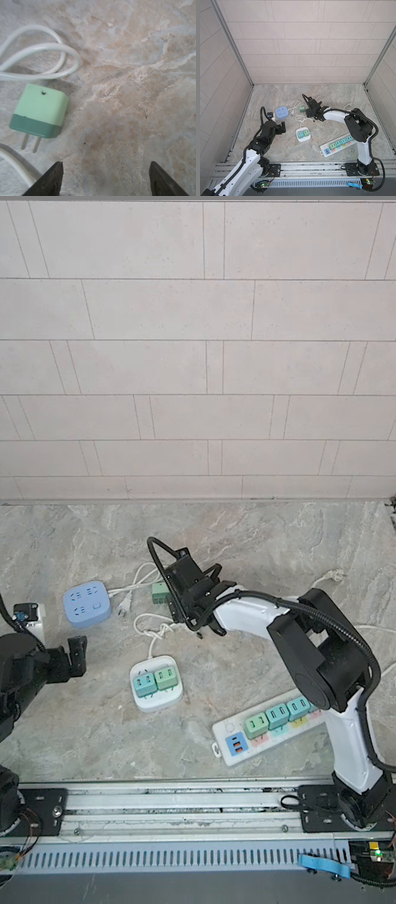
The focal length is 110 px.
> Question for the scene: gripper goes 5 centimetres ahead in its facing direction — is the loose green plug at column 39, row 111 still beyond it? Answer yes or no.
No.
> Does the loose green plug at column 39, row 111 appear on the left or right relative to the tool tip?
Left.
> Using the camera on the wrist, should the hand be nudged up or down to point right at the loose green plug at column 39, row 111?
Up.
